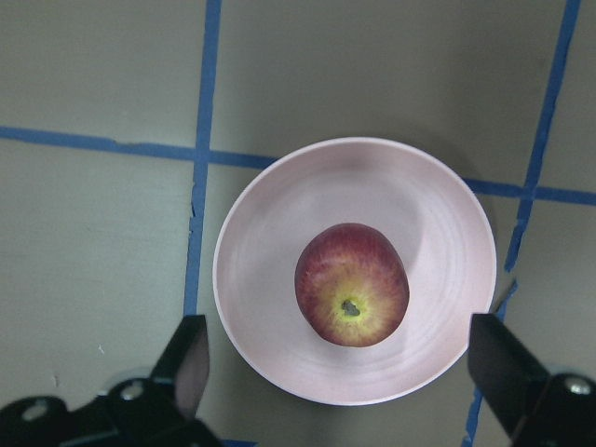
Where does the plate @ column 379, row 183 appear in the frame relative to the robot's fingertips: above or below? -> above
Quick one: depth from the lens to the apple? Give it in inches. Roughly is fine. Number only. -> 10
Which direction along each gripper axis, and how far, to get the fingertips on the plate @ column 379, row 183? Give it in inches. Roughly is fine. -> 1 right, 1 up and 6 forward
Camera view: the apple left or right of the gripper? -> right
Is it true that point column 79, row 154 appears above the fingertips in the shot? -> yes
